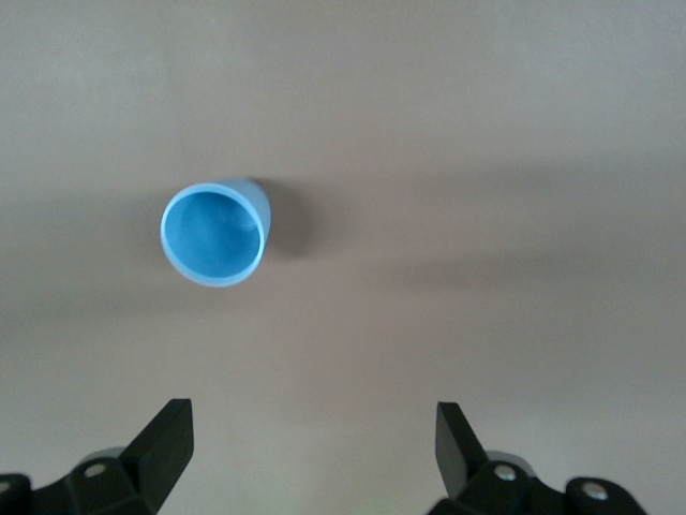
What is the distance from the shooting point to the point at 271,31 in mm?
357

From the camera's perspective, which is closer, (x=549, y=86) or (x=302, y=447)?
(x=549, y=86)

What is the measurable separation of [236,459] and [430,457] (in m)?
0.248

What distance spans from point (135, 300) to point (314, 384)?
0.219m

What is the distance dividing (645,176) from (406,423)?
1.228 feet

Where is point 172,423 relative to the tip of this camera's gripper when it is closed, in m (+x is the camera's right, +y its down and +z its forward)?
(-0.045, -0.007, -0.032)

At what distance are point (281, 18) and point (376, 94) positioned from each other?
0.104 meters

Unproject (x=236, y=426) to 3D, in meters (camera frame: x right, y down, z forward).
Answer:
(-0.134, 0.205, 0.505)

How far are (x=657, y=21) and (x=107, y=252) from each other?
55.9 cm

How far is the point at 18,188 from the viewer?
400 millimetres

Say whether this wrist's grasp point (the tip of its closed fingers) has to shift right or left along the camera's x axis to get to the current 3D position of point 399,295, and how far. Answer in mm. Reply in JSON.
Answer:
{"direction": "right", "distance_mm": 68}

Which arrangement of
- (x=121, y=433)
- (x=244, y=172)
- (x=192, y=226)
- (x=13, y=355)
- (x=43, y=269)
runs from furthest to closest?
1. (x=121, y=433)
2. (x=13, y=355)
3. (x=43, y=269)
4. (x=244, y=172)
5. (x=192, y=226)

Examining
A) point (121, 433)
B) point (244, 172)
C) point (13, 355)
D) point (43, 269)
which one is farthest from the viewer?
point (121, 433)

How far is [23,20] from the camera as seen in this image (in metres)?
0.350

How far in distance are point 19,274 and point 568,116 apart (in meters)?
0.573

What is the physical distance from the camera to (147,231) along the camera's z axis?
418mm

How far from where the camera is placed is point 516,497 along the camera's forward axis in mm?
95

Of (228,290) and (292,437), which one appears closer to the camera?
(228,290)

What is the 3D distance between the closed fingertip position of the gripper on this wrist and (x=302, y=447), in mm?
400

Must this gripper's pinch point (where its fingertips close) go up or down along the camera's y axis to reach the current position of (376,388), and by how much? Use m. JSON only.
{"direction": "down", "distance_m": 0.093}

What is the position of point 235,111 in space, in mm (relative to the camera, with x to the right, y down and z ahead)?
(-101, -136, 379)

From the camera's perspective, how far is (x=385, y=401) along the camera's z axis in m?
0.496

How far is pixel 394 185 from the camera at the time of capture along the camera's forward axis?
1.332 feet

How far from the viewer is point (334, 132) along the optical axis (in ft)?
1.272

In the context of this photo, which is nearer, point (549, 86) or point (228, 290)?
point (549, 86)

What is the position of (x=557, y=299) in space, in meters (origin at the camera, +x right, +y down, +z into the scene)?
(0.233, 0.045, 0.453)

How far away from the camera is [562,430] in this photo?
1.697 ft
